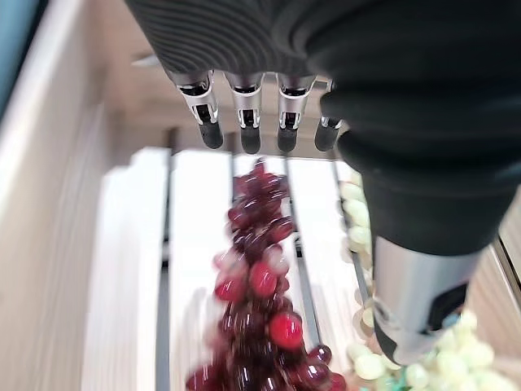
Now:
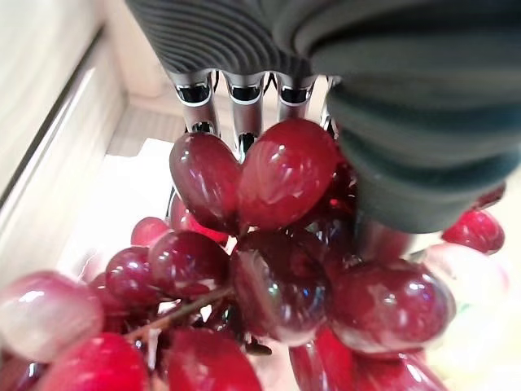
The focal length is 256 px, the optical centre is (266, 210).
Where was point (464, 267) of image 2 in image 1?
hidden
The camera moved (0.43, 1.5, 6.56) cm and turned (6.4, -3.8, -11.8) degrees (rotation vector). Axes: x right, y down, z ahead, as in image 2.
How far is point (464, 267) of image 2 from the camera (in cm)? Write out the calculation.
Match in image 1: hidden, so can't triangulate
Depth by eye ≈ 10.9 cm
